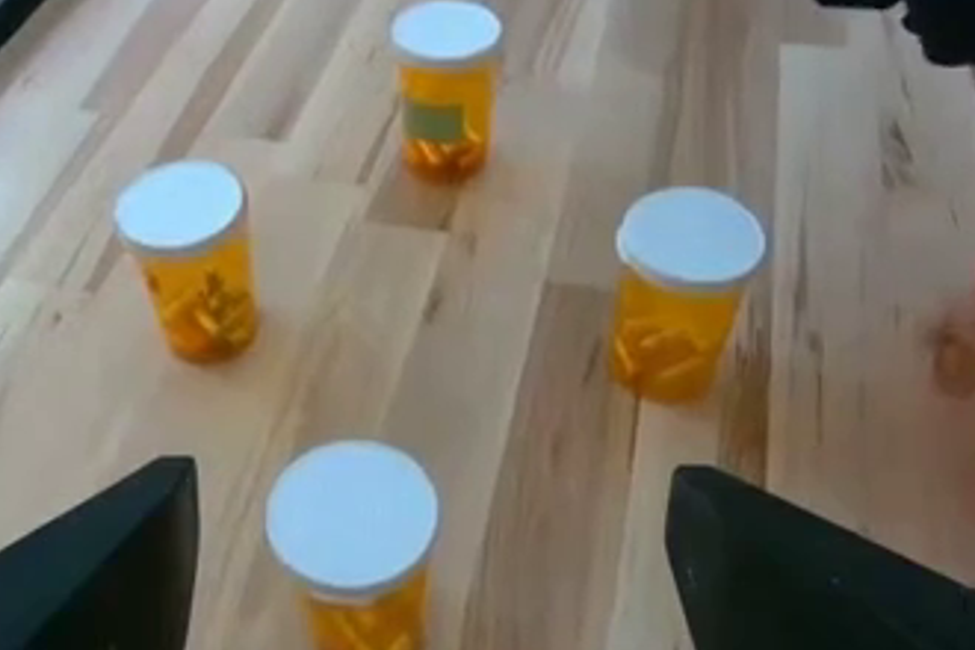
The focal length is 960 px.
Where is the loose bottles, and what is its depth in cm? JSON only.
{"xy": [184, 252], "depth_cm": 32.1}
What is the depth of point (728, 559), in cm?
9.3
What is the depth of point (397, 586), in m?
0.239
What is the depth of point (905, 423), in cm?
33.1
